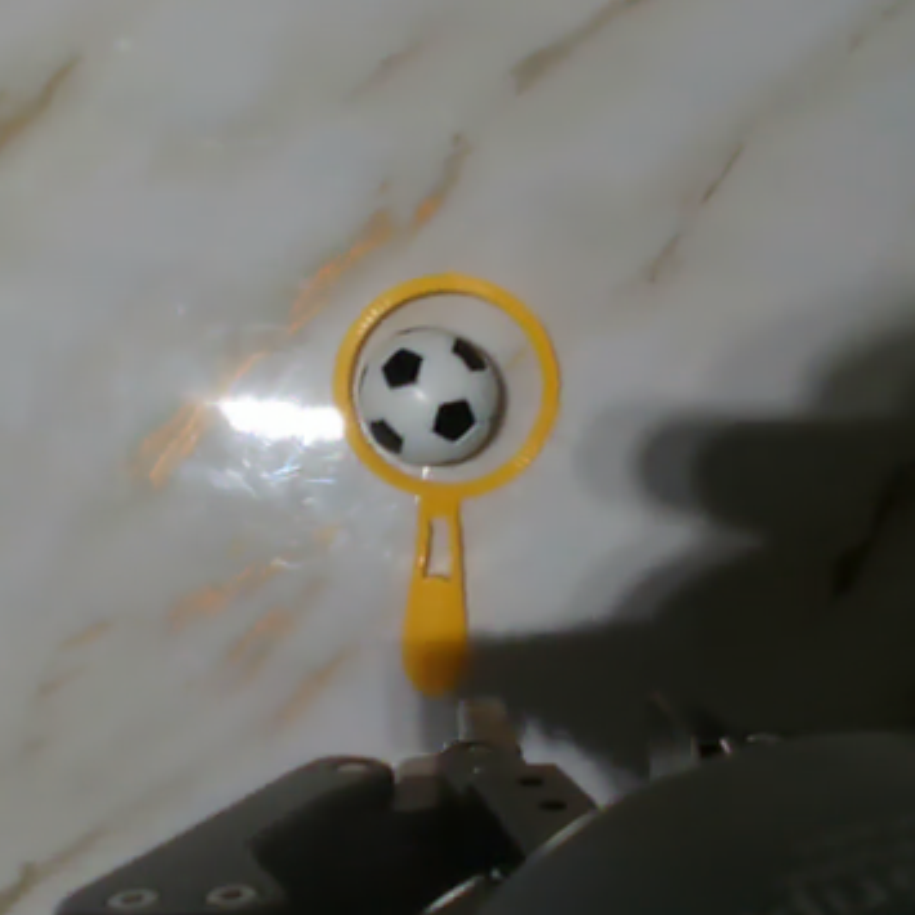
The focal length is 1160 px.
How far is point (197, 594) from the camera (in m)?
0.315
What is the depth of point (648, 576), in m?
0.308
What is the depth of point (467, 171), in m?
0.313
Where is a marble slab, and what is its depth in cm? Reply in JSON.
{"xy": [52, 297], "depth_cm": 31.9}
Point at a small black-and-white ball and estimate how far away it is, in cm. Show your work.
Pixel: (434, 393)
Edges: (354, 398), (501, 398)
Span in pixels = 501 − 354 = 147 px
Physical span ≈ 3.6 cm
Depth = focal length × physical span / span in pixels = 1160 × 3.6 / 147 = 28.4 cm
